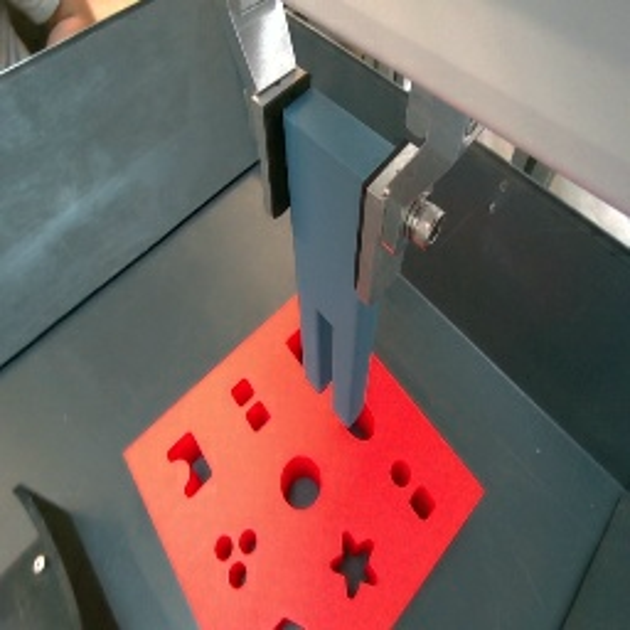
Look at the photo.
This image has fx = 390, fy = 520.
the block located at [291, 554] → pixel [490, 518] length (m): 0.197
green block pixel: can't see any green block
